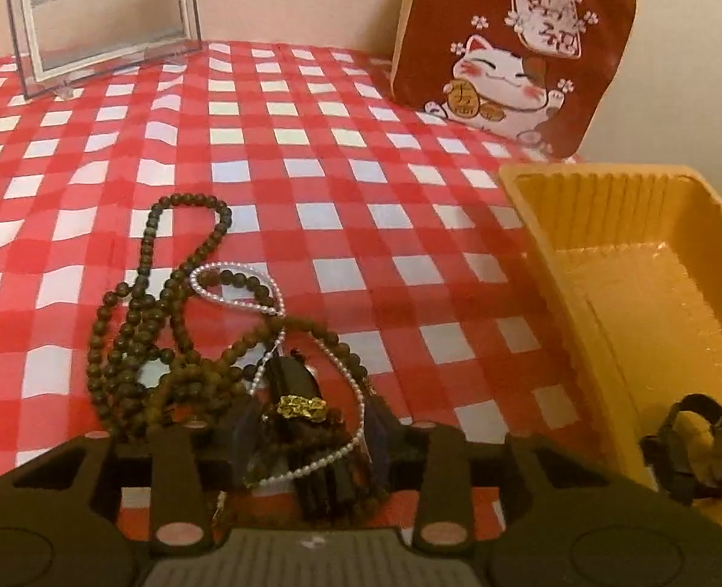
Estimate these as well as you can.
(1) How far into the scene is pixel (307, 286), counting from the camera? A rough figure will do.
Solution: About 25 cm.
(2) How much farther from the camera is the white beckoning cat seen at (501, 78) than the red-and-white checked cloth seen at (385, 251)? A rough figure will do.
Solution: About 13 cm.
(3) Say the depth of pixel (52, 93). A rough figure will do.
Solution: About 34 cm.
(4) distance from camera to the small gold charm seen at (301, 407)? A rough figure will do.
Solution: About 18 cm.
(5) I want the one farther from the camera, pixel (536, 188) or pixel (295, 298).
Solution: Pixel (536, 188).
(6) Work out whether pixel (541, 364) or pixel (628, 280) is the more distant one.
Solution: Pixel (628, 280).
